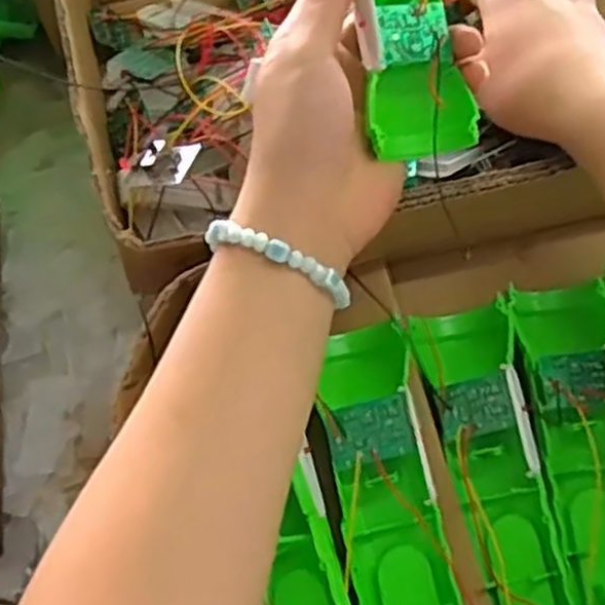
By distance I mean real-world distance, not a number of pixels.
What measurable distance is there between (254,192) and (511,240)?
179mm

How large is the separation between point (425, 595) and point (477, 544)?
0.124 feet

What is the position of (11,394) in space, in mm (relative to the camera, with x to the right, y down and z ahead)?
(-145, 45, 416)

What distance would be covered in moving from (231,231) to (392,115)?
0.314ft

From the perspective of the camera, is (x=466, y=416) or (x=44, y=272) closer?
(x=466, y=416)

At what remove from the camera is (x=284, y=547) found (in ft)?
1.143

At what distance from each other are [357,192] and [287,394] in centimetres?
8.7

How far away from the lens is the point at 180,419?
29.9 cm

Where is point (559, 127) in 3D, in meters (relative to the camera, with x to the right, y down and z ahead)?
(0.114, -0.077, 0.349)

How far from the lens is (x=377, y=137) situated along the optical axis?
0.336 m

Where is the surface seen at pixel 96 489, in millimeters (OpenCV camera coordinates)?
(-72, 64, 295)

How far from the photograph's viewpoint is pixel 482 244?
1.442ft

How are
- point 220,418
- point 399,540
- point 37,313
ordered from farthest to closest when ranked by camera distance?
point 37,313 > point 399,540 > point 220,418

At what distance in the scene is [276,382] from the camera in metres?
0.313

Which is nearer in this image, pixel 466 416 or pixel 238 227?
pixel 238 227

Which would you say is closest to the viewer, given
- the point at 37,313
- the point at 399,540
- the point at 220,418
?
the point at 220,418

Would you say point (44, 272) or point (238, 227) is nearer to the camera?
point (238, 227)

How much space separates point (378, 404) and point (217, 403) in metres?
0.092

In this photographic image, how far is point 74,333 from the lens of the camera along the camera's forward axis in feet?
1.387

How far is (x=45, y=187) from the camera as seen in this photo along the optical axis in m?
0.502

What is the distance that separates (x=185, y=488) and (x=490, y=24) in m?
0.258

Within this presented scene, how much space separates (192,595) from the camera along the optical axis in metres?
0.284

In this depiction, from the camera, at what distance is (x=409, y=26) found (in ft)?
1.111
